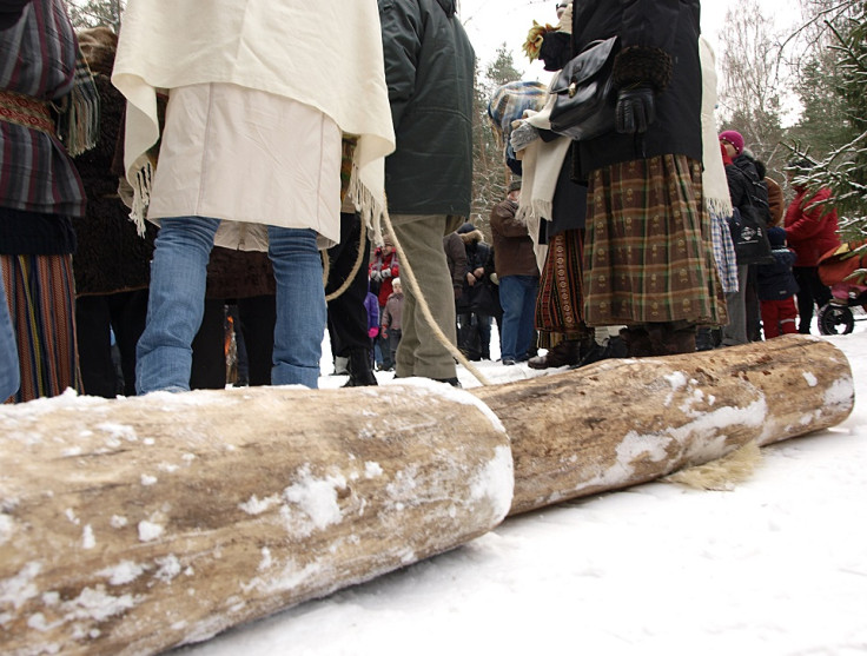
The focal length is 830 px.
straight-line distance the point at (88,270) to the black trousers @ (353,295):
0.9 m
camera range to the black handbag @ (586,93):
2.6 m
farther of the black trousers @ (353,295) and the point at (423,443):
the black trousers @ (353,295)
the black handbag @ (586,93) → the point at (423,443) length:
1.6 m
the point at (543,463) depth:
1.6 m
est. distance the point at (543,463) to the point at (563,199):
1.9 m
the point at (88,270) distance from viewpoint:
2.3 m
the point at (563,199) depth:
3.3 m
